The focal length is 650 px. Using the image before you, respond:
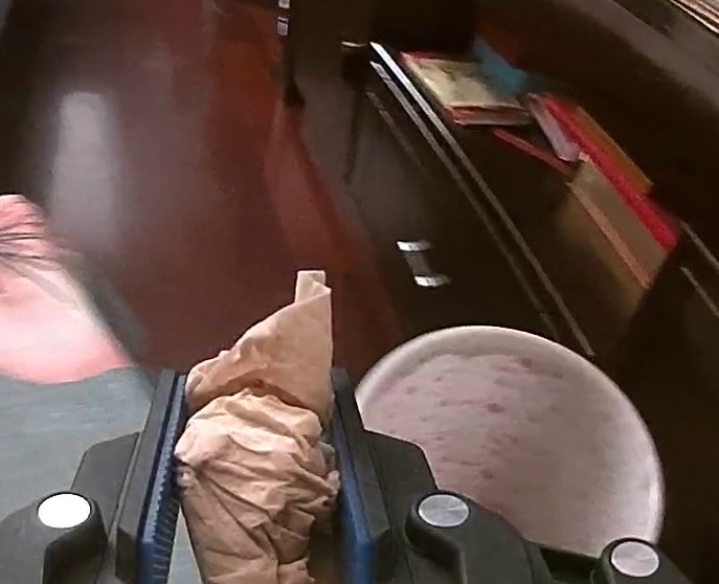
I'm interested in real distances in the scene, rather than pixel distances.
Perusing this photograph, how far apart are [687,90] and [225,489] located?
423mm

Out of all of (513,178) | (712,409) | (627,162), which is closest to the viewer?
(712,409)

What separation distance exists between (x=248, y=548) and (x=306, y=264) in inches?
41.92

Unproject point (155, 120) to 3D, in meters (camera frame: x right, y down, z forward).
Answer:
(-0.462, -0.390, 1.373)

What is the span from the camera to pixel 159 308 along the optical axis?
3.352 feet

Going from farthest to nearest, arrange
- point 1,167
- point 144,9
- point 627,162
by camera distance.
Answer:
1. point 144,9
2. point 1,167
3. point 627,162

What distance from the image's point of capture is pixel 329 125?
117.9cm

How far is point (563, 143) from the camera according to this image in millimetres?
773

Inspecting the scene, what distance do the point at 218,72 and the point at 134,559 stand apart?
1642 millimetres

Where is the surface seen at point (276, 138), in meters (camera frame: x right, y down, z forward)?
(-0.182, -0.342, 1.397)

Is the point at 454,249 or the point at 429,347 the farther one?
the point at 454,249

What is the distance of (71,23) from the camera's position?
1657mm

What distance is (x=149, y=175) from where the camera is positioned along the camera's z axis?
4.058ft

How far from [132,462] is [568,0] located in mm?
526

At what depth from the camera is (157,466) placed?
0.087m

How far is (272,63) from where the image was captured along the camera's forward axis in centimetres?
163.6

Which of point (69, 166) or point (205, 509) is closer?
point (205, 509)

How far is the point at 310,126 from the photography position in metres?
1.303

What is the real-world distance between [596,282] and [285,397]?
581mm

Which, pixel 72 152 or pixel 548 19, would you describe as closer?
pixel 548 19

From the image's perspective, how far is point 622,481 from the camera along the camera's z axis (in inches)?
16.55

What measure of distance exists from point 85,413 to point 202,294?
808 millimetres

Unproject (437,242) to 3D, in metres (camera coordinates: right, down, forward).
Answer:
(0.101, -0.062, 0.820)
